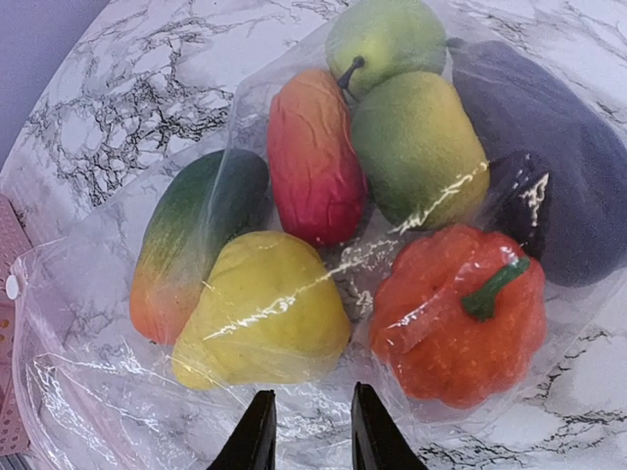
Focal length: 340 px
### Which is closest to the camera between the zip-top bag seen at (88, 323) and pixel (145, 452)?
pixel (145, 452)

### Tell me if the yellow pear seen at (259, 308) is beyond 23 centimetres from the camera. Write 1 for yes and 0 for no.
0

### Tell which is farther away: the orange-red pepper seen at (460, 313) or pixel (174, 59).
pixel (174, 59)

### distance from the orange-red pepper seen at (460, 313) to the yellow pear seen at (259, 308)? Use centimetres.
7.7 centimetres

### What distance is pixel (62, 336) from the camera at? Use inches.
9.2 inches

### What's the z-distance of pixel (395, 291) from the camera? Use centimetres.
13.2 centimetres

